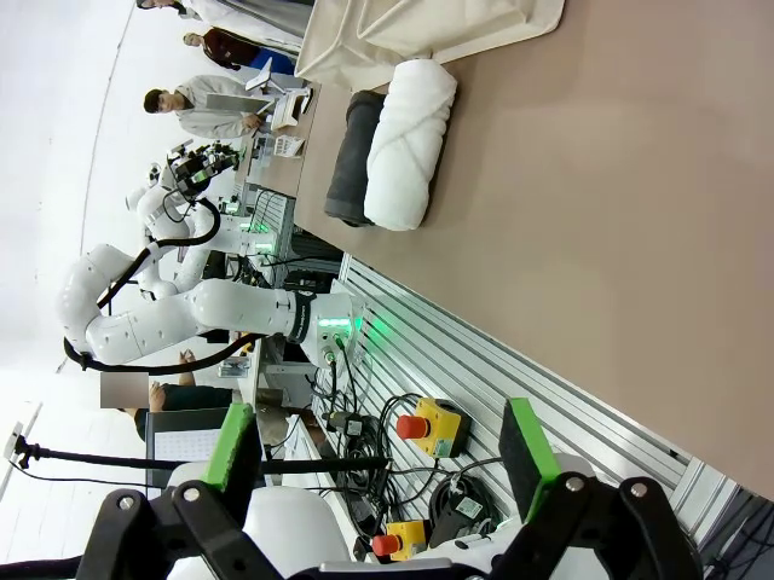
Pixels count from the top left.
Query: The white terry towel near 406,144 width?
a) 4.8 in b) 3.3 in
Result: b
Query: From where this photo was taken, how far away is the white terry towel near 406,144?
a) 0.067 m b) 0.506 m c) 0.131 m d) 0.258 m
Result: b
